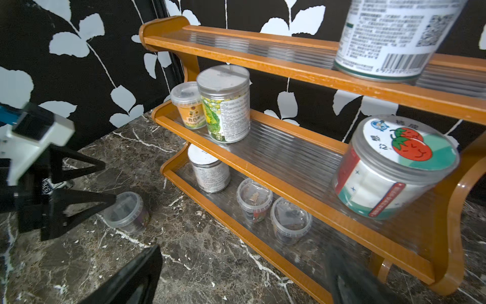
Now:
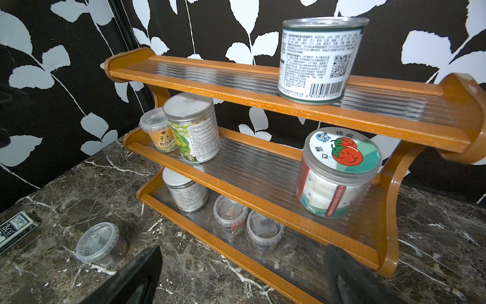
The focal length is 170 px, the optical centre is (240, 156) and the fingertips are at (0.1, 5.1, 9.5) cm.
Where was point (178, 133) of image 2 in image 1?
[210, 109]
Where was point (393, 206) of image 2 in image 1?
[458, 214]
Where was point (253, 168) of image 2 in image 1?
[285, 155]
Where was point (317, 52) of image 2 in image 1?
[408, 10]
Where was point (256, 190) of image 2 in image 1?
[288, 178]
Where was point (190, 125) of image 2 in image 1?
[224, 101]
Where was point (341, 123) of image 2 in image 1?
[422, 104]
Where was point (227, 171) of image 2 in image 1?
[258, 154]
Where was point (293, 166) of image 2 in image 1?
[330, 158]
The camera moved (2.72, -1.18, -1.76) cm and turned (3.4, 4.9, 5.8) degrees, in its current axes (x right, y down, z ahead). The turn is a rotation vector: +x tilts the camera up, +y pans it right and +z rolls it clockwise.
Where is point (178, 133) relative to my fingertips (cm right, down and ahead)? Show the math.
In image 1: (210, 109)
Lens distortion: small
With the camera's turn undone = (210, 109) rotated by (-3.4, -4.9, -5.8) degrees = (191, 123)
Disparity in x = 191 - 178 = 13 px
Pixels from centre = 191 - 240 = -49 px
Depth = (focal length * move right - pixels from centre * move ahead) / disparity = (170 * 2.72 - (-49) * (-1.76)) / 13 = (462.4 - 86.24) / 13 = 376.16 / 13 = 28.9 cm
Right of the camera ~ -10.5 cm
Down from the camera ~ -3.6 cm
From the fingertips = (right, down, depth) - fingertips = (-10.5, -3.6, 28.9) - (0.1, 5.1, 9.5) = (-10.6, -8.7, 19.4) cm
Between the fingers? no
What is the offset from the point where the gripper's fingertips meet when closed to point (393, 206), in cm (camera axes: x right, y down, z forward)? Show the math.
In image 1: (458, 214)
Lens distortion: small
With the camera's turn undone = (458, 214) rotated by (-3.4, -4.9, -5.8) degrees = (431, 199)
Disparity in x = 431 - 393 = 38 px
Pixels from centre = 431 - 240 = 191 px
Depth = (focal length * move right - pixels from centre * move ahead) / disparity = (170 * 2.72 - 191 * (-1.76)) / 38 = (462.4 - (-336.16)) / 38 = 798.56 / 38 = 21.0 cm
Right of the camera ~ 19.0 cm
Down from the camera ~ 5.7 cm
From the fingertips = (right, down, depth) - fingertips = (19.0, 5.7, 21.0) - (0.1, 5.1, 9.5) = (18.9, 0.6, 11.5) cm
Between the fingers? no
